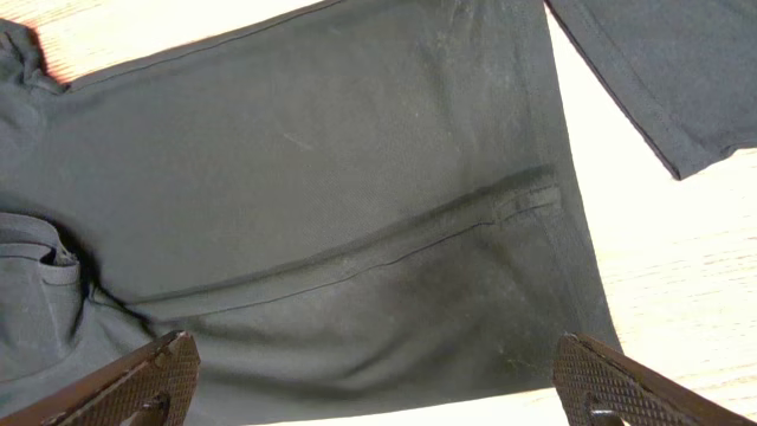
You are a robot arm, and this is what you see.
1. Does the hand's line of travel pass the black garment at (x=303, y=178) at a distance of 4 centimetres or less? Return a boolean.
False
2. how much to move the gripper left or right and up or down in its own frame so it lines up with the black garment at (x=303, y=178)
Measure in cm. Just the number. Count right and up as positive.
(-5.5, -2.6)
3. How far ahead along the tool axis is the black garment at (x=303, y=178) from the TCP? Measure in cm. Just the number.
20.2
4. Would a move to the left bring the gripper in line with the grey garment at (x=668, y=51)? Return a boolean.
False
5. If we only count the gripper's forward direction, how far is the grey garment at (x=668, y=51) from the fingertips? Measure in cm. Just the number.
19.4
